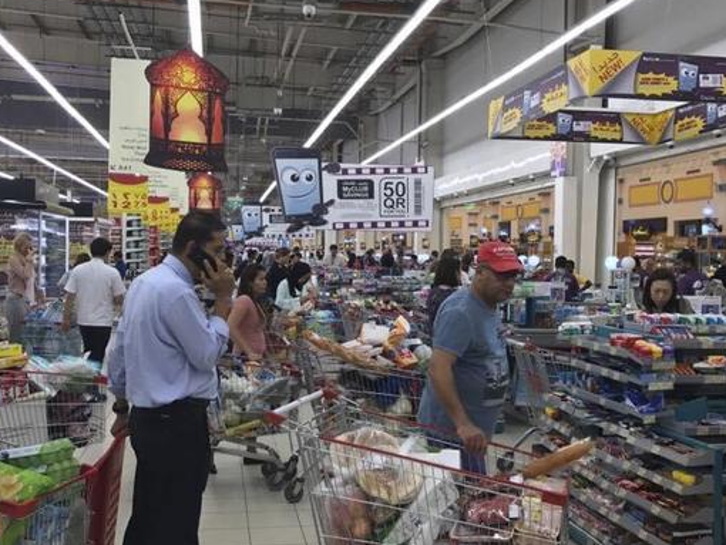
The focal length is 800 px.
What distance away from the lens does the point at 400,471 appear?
280 centimetres

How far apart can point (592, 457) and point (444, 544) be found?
191cm

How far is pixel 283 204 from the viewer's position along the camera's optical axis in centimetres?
1213

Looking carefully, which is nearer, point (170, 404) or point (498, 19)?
point (170, 404)

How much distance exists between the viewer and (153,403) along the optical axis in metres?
2.91

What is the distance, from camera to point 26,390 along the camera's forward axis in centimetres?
434

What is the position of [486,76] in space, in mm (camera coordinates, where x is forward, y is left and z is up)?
(20422, -3129, 4987)

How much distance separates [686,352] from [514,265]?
1268 millimetres

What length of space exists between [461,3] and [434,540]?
18577 mm

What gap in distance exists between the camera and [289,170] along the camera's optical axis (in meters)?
12.1

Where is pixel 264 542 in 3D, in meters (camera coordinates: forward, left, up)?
(4.62, 0.57, -1.56)

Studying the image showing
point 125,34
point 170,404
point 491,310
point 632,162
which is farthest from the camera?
point 125,34

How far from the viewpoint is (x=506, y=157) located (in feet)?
62.9

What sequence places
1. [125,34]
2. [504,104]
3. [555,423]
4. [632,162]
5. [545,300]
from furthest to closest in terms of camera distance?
[125,34] → [632,162] → [504,104] → [545,300] → [555,423]

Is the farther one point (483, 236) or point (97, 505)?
point (483, 236)

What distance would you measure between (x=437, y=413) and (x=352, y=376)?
209cm

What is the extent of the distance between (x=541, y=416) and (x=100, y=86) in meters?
22.2

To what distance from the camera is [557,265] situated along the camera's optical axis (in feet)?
36.9

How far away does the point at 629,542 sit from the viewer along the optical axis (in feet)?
13.3

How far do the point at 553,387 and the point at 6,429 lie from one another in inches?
121

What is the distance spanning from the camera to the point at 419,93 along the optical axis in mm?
23992

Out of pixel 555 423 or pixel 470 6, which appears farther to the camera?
pixel 470 6

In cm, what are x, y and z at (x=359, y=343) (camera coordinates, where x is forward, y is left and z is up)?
(555, 2, -49)
